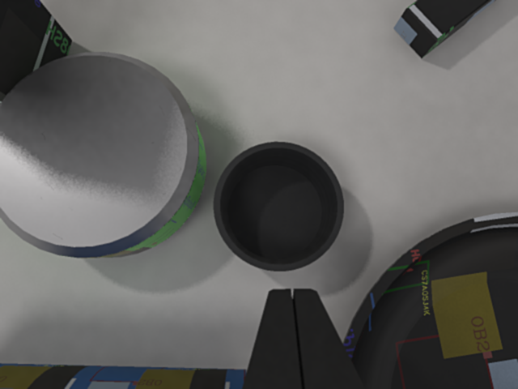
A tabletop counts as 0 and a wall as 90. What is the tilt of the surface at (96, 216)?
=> 0°
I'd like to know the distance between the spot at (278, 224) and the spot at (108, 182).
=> 76 mm
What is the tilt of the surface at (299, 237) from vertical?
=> 90°
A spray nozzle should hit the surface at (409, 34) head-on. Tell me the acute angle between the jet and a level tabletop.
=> 0°
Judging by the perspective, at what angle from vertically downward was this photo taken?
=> 10°
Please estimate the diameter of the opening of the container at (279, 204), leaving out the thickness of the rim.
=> 49 mm
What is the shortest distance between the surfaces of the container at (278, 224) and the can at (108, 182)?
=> 8 mm
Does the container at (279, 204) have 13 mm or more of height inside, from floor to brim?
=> Yes
